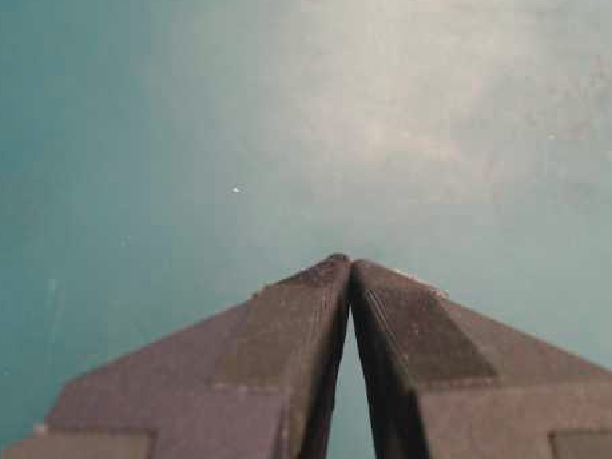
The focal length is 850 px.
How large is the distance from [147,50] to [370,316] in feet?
0.492

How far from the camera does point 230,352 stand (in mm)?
103

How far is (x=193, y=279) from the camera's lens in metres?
0.209

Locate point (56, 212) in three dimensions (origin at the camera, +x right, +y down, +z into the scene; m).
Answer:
(-0.064, -0.004, 0.220)

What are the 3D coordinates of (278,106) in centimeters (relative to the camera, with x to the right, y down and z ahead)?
(-0.8, -3.5, 24.3)

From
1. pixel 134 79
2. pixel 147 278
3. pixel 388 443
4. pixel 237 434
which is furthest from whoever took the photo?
pixel 134 79

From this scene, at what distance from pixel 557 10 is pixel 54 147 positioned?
16.1cm

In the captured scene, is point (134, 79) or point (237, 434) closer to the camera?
point (237, 434)

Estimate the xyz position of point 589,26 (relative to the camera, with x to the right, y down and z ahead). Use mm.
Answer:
(90, -64, 267)

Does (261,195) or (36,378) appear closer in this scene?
(36,378)

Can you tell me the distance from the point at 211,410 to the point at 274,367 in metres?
0.012

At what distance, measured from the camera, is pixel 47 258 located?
0.211m

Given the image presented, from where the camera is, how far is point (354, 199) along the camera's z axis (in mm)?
224

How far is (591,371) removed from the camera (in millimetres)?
97

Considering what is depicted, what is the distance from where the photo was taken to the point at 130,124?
238 mm

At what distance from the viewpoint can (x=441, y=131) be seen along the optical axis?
9.42 inches

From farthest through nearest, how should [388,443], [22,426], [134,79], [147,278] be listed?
[134,79]
[147,278]
[22,426]
[388,443]

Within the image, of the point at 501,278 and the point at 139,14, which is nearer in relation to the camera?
the point at 501,278

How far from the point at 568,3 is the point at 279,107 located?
0.341 feet

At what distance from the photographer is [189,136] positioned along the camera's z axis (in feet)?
0.774

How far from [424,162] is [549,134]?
38 millimetres

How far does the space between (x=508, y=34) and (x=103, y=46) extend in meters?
0.124

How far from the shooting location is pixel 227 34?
0.853 ft
